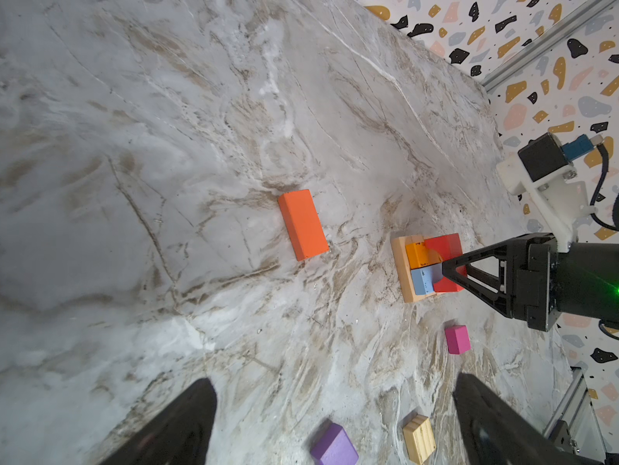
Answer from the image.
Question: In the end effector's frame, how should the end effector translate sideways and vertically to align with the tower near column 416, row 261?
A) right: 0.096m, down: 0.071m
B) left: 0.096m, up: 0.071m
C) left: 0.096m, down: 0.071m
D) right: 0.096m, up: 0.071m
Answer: A

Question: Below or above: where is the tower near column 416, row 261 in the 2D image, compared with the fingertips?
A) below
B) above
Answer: B

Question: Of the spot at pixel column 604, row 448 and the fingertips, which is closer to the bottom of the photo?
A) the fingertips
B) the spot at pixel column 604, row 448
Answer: B

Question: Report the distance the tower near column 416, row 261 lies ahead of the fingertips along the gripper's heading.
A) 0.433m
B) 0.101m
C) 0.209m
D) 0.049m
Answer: C

